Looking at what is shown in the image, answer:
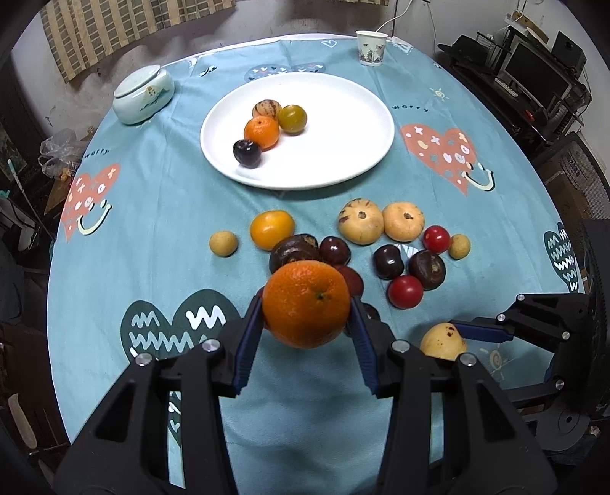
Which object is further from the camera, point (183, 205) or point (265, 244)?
point (183, 205)

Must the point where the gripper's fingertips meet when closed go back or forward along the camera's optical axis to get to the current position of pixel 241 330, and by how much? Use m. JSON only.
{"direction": "back", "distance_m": 0.044}

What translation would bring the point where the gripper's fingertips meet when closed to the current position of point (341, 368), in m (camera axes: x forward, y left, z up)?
(0.052, -0.032, -0.076)

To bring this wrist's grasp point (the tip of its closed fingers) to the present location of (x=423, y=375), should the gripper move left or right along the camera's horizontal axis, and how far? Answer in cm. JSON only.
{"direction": "right", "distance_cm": 3.8}

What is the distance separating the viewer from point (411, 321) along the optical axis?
20.1cm

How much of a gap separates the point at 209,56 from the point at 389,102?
0.472 meters

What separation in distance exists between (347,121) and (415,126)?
0.383ft

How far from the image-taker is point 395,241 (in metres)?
0.237

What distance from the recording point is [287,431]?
0.155 m

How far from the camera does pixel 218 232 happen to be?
0.713ft

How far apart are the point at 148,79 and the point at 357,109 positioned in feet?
1.249

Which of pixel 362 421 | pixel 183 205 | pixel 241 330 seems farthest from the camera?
pixel 183 205

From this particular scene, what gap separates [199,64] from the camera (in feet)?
1.365

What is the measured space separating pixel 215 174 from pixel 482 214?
0.360 metres

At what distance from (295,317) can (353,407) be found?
0.139 m

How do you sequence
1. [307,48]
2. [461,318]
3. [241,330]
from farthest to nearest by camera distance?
1. [307,48]
2. [461,318]
3. [241,330]

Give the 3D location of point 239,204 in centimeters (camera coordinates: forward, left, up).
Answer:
(25.0, 7.2, 4.1)

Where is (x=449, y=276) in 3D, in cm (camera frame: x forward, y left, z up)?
(22.0, -15.9, -3.8)

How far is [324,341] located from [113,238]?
28.8 cm

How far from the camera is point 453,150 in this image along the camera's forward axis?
29.7 centimetres

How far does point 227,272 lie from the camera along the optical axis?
0.219 meters

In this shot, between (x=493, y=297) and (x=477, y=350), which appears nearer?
(x=477, y=350)

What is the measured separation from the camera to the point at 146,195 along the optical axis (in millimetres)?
255

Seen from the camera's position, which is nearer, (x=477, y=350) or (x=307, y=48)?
(x=477, y=350)

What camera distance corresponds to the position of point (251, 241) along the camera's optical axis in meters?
0.233

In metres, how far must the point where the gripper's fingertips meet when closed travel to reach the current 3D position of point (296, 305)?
0.030

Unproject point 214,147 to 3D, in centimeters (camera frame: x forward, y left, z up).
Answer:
(26.5, 11.5, 12.0)
